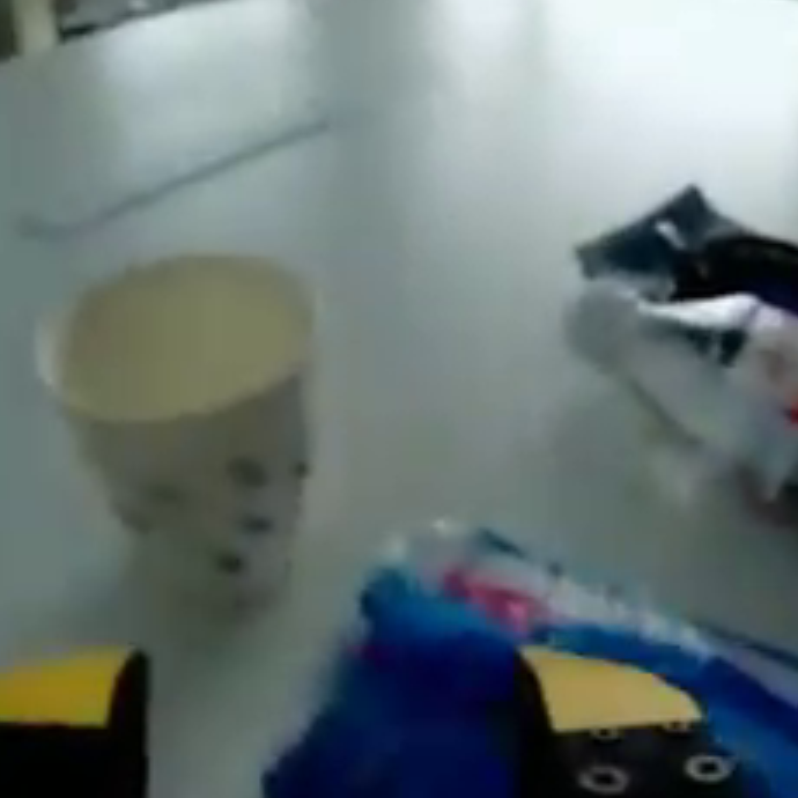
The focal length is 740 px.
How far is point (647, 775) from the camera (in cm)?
7.5
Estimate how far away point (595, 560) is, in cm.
20.6
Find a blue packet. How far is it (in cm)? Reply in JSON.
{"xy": [414, 751], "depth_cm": 14.1}
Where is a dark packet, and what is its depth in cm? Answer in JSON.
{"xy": [726, 265], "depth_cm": 30.6}
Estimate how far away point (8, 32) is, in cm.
343.5
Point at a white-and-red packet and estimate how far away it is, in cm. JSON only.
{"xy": [761, 369], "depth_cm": 19.8}
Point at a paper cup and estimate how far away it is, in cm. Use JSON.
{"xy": [182, 421], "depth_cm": 15.3}
